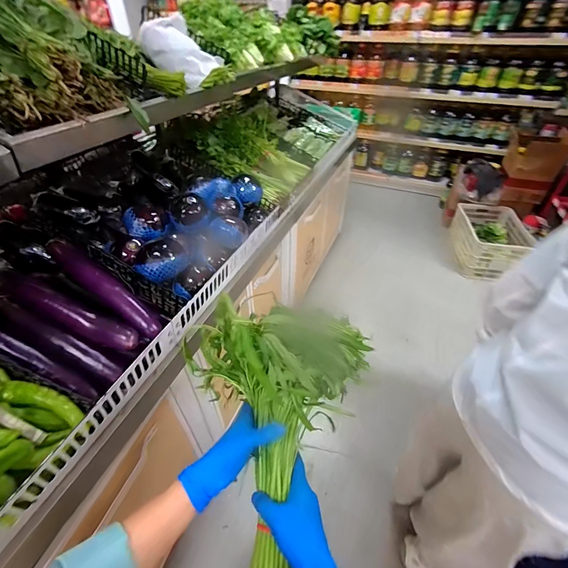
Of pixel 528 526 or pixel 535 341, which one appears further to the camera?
pixel 528 526

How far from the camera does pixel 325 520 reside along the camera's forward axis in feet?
3.765

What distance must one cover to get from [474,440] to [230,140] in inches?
57.14

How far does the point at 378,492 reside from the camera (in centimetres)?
119.7

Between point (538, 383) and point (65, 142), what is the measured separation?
1.002 m

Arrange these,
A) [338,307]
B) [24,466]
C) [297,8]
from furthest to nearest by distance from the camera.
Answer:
[338,307], [297,8], [24,466]

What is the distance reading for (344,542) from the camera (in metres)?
1.115

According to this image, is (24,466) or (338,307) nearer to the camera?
(24,466)

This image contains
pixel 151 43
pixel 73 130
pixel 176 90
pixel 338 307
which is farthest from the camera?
pixel 338 307

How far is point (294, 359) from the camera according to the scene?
1.461ft

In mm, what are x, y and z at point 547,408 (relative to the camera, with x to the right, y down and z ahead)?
(395, 186, 453)

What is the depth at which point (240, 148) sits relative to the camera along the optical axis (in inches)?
58.52

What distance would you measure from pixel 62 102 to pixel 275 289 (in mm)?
970

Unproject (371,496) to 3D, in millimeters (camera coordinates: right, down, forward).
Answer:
(345, 836, 1188)

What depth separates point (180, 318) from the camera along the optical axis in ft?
2.502

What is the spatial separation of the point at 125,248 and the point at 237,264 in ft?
1.079

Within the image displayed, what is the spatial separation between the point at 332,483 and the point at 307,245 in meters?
1.200

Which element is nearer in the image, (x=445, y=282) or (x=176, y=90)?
(x=176, y=90)

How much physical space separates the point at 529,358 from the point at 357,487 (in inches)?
39.22

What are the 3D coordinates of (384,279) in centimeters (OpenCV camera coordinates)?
(88.4, -3.5, 265.8)

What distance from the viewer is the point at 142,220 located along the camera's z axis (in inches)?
35.47

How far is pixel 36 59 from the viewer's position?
0.626 metres

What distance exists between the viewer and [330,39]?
1.792m
